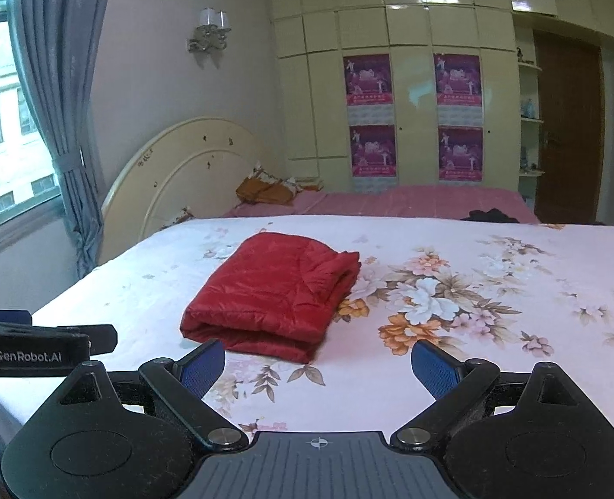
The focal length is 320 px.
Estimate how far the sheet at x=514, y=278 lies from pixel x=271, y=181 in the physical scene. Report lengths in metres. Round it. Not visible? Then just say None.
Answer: 1.9 meters
